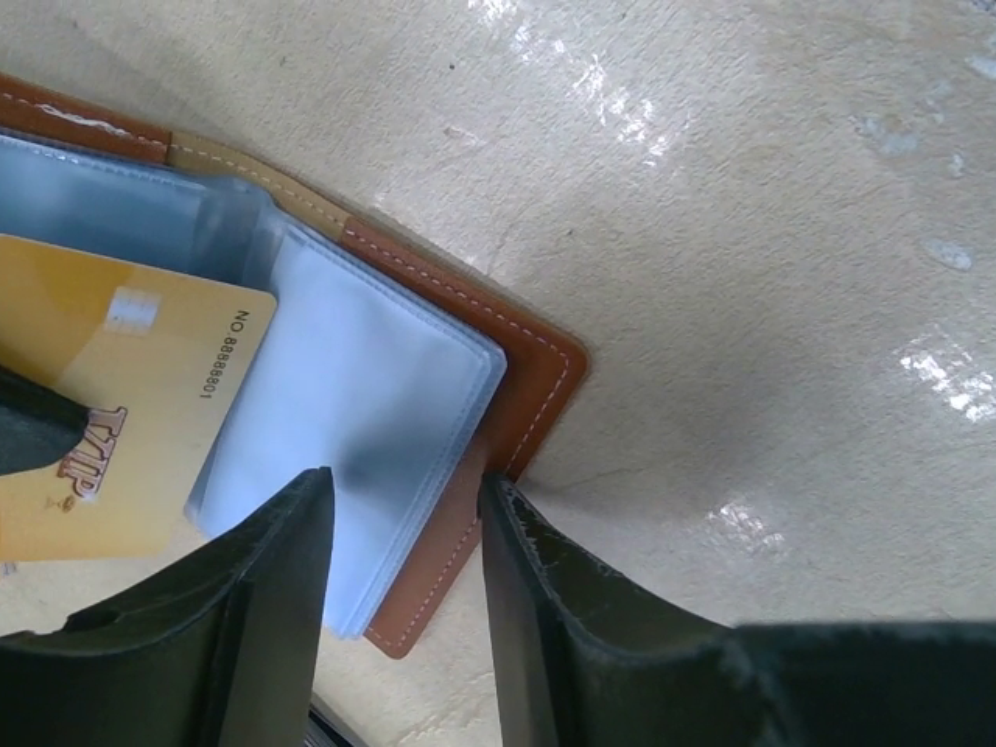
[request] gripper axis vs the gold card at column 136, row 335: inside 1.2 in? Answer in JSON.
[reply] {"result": false}
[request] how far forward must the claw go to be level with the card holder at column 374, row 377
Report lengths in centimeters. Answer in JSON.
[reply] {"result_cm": 1.5}
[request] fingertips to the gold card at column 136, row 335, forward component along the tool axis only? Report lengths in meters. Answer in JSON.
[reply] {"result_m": 0.016}
